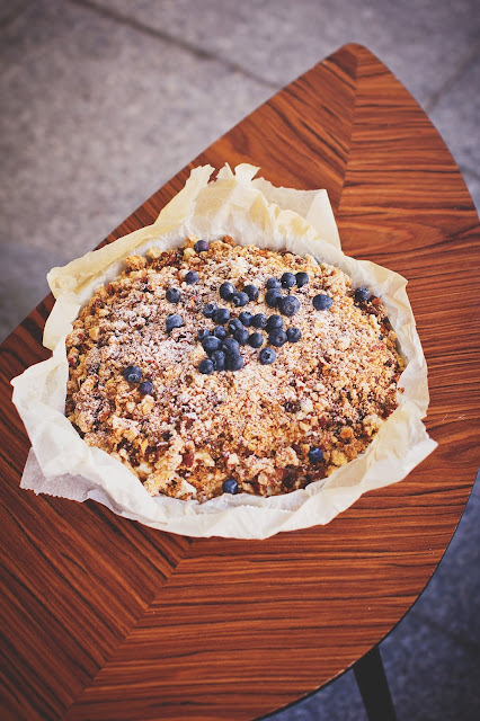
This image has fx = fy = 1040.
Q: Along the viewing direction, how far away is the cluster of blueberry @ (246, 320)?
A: 80.3 cm
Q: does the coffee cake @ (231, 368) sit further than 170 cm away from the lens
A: No
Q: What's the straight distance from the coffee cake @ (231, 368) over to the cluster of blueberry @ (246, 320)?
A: 4.3 cm
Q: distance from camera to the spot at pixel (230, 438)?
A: 76.9 cm
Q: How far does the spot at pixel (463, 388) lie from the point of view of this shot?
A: 82.4 cm
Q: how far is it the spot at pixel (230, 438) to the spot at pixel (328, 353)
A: 10.2 cm
